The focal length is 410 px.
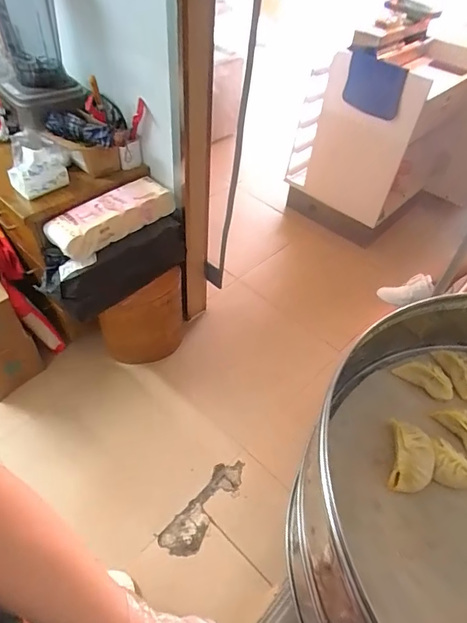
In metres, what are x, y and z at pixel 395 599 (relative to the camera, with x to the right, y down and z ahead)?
(0.150, 0.266, 0.375)

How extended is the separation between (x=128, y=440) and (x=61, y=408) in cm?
30.9

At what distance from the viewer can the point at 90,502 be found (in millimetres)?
1347

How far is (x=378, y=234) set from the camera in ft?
8.08

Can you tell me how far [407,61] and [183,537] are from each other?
1998 millimetres

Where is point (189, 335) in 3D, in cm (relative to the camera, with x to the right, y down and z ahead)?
(-19.8, 11.1, 183.8)

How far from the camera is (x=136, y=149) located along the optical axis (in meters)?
1.38

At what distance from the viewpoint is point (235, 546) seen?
1.25 metres

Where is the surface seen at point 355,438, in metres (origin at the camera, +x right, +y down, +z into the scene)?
(0.147, 0.152, 0.486)

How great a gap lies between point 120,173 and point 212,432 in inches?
38.52

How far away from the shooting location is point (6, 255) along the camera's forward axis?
1.52 metres

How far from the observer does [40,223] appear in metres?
1.20

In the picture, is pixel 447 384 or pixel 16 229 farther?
pixel 16 229

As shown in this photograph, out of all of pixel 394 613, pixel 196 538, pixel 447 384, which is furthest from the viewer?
pixel 196 538

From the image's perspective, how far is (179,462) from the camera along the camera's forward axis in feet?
4.69

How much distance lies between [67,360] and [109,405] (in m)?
0.26

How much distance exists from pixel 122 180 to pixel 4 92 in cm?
44.5

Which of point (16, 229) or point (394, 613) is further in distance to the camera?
point (16, 229)

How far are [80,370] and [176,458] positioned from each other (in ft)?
1.75

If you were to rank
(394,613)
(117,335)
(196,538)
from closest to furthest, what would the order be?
(394,613), (196,538), (117,335)

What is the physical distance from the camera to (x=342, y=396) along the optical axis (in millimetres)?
533

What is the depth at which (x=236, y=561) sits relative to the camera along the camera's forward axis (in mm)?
1220
